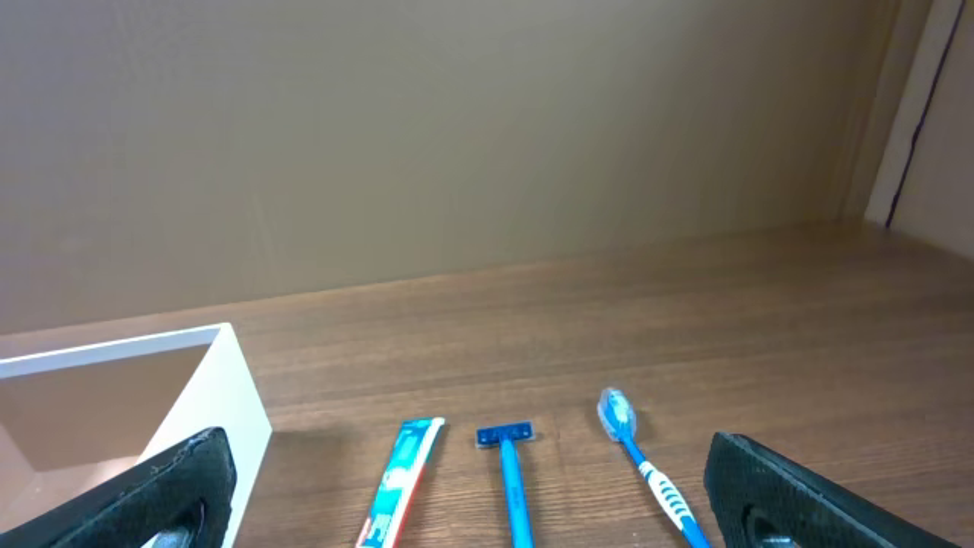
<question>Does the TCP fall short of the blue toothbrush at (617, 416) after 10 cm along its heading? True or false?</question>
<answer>true</answer>
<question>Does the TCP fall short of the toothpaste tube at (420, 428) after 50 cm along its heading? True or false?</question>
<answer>false</answer>
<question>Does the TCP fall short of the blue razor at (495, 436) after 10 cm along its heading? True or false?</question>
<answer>true</answer>
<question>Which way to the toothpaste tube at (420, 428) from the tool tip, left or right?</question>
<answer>left</answer>
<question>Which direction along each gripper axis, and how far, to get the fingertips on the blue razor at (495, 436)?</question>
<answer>0.8 cm right, 18.2 cm down, 20.0 cm forward</answer>
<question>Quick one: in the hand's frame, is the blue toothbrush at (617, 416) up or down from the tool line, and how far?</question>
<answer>16.1 cm down</answer>
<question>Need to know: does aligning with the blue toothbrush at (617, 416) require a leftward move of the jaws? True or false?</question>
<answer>false</answer>
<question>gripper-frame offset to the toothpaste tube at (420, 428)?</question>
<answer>4.7 cm left, 18.3 cm down, 21.0 cm forward</answer>
